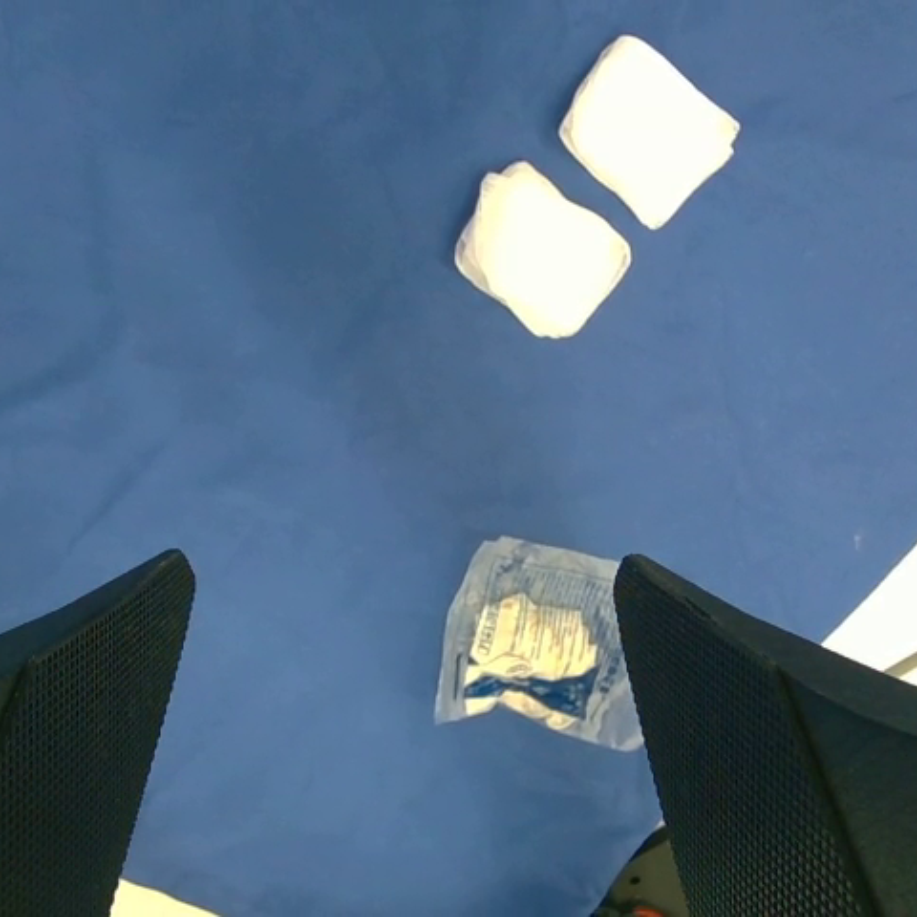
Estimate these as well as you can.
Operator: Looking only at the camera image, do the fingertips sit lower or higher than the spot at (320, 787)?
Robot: Higher.
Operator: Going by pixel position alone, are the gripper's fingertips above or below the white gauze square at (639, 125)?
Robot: Below.
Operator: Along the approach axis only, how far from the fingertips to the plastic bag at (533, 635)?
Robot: 10.3 centimetres.
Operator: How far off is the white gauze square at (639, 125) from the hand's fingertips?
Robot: 25.2 centimetres.
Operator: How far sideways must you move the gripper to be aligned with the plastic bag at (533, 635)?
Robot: Right: 6.6 centimetres.
